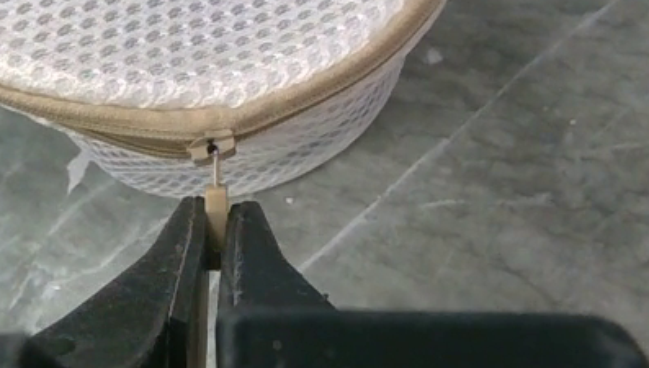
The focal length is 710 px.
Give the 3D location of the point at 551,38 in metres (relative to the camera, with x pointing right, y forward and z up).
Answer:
(0.084, 0.269, 0.054)

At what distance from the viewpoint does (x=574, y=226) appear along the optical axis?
0.261 m

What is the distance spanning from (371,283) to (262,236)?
163mm

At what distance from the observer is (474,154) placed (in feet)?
0.889

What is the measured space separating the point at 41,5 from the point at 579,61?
7.75 inches

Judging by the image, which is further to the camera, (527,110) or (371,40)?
(527,110)

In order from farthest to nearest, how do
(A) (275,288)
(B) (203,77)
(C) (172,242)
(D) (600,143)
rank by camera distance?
(D) (600,143) > (B) (203,77) > (C) (172,242) > (A) (275,288)

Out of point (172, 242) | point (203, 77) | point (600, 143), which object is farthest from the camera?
point (600, 143)

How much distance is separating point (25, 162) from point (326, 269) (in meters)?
0.148

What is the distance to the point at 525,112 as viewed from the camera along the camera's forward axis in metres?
0.269

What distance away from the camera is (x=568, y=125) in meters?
0.265

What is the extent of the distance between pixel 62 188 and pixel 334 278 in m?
0.129

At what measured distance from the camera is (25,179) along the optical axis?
1.026ft

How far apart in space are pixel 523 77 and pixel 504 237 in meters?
0.060

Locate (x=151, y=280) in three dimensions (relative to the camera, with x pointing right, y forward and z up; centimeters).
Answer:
(-2.4, 9.6, -1.3)

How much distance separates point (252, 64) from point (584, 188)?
0.533ft

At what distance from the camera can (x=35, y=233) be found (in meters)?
0.309

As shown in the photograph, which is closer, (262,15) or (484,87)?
(262,15)

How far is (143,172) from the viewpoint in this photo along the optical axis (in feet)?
0.944

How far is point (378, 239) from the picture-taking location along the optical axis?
0.904 feet

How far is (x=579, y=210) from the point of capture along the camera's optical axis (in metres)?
0.261

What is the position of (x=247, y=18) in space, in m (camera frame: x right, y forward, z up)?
(-0.016, 0.145, 0.034)

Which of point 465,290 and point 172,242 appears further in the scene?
point 465,290
